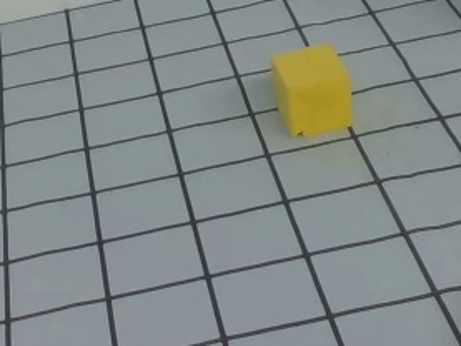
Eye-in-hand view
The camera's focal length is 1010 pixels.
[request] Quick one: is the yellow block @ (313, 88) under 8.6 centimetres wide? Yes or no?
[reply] yes
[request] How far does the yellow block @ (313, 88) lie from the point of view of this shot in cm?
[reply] 53 centimetres
